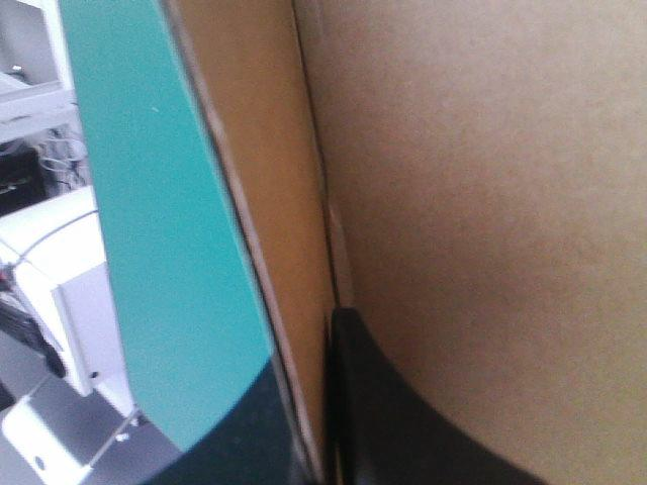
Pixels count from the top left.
What distance is the spot at pixel x=267, y=439 from the camera at?
2.7 inches

What distance is the spot at pixel x=334, y=337 from the camera at?
4.1 inches

What distance is the spot at pixel x=371, y=398 from the camera at?
3.1 inches

